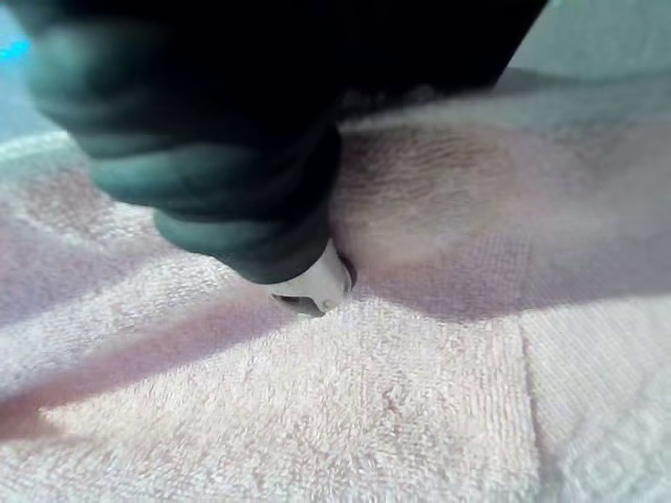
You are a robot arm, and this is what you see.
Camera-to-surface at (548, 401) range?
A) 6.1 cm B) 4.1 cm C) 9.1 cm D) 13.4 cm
C
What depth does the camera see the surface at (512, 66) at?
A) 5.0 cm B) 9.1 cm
B
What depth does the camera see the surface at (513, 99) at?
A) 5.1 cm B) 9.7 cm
B
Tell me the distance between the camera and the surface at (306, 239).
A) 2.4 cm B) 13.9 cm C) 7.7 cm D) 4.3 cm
C
